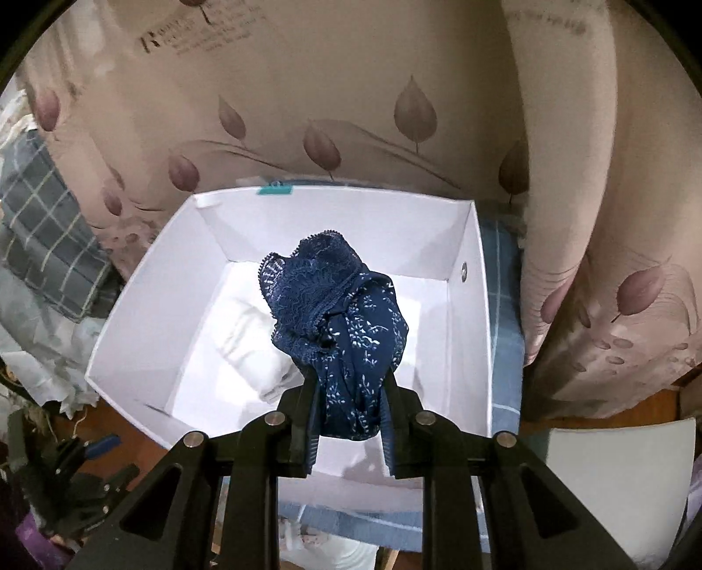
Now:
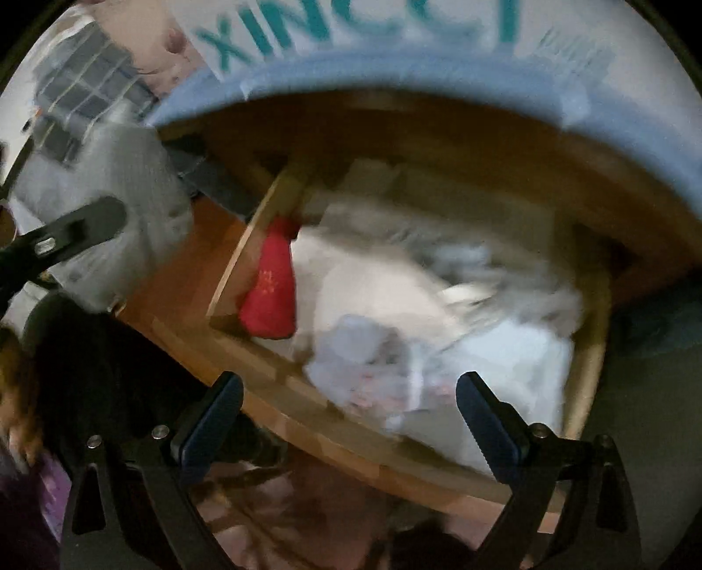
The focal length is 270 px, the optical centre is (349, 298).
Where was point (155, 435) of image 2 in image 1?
on the gripper
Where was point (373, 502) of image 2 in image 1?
out of view
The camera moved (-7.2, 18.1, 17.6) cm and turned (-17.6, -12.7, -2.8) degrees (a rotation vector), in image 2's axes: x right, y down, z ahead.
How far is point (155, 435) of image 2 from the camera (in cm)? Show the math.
In image 1: it moves with the camera, so can't triangulate
Depth ≈ 6.0 cm
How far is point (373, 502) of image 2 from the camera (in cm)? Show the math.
In image 1: out of view, so can't triangulate
Depth ≈ 42.8 cm
